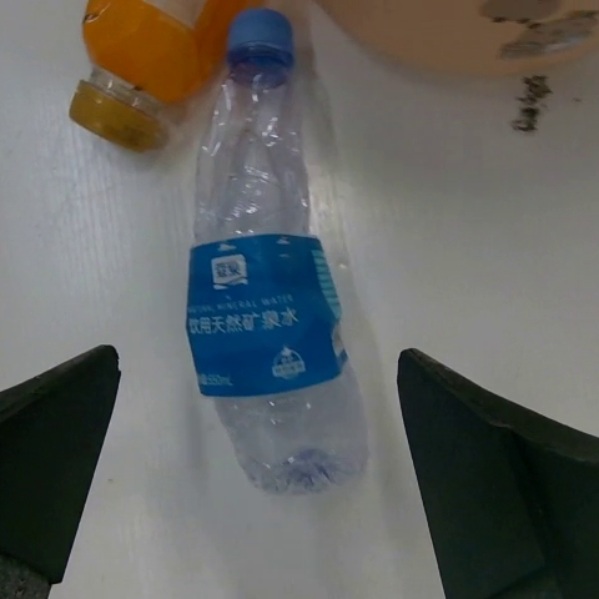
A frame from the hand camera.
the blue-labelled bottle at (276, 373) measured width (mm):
57
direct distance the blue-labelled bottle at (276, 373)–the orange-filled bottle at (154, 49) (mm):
149
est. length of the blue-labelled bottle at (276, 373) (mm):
207
